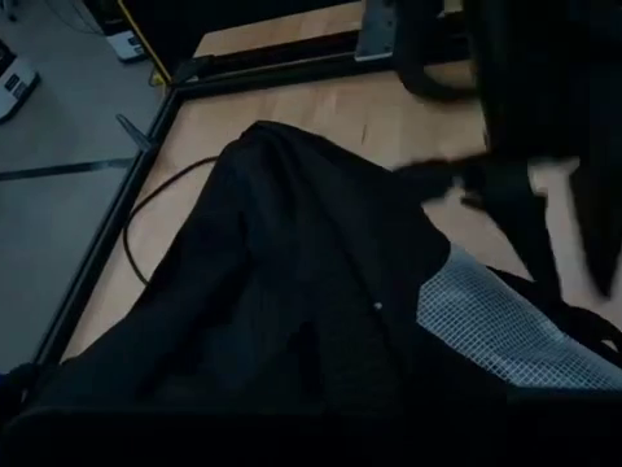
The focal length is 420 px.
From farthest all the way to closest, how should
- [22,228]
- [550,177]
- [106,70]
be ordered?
[106,70] > [22,228] > [550,177]

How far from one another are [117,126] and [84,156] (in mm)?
269

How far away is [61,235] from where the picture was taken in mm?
2099

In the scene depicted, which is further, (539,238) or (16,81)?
(16,81)

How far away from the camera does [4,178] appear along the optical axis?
2.603 meters

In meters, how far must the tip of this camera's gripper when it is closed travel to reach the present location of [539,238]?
0.162

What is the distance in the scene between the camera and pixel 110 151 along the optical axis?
2.422m

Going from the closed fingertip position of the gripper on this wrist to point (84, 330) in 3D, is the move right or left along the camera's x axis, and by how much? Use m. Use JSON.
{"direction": "left", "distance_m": 0.263}

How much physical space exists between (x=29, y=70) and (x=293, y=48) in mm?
3579

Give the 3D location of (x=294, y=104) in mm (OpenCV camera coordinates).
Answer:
(-23, -178, 581)

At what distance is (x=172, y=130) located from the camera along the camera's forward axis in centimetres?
63.4

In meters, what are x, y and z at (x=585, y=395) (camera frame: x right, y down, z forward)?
(0.023, 0.014, 0.035)

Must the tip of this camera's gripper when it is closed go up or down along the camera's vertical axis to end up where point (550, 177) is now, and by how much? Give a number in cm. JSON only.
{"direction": "up", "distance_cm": 7.4}

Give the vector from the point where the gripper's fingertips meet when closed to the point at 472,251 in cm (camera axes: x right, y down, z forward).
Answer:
(13.9, -0.4, 27.4)

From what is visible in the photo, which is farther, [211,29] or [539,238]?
[211,29]

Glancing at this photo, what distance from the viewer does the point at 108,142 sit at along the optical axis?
8.166 ft

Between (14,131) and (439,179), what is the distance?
3.555 meters

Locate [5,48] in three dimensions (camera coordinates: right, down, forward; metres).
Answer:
(-2.341, -1.417, 3.149)

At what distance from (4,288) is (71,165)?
821 mm

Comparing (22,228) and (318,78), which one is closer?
(318,78)

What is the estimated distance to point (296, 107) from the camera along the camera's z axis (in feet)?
1.890

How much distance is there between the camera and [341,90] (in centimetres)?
56.7

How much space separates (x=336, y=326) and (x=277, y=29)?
0.706 metres

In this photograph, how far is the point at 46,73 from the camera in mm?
3338

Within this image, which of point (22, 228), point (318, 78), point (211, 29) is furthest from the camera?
point (22, 228)

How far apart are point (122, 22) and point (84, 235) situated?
5.364ft

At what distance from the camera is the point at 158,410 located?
0.035 metres
